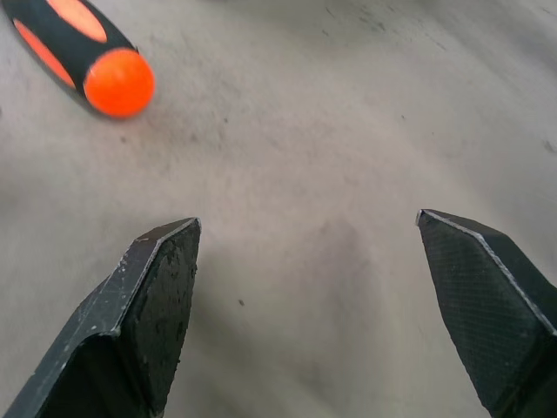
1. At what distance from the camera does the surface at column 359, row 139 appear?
0.154 m.
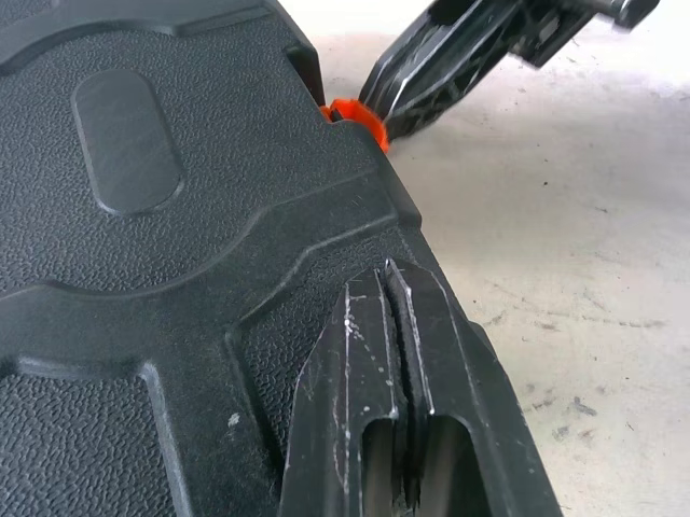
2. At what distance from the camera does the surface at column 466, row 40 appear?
0.142 m.
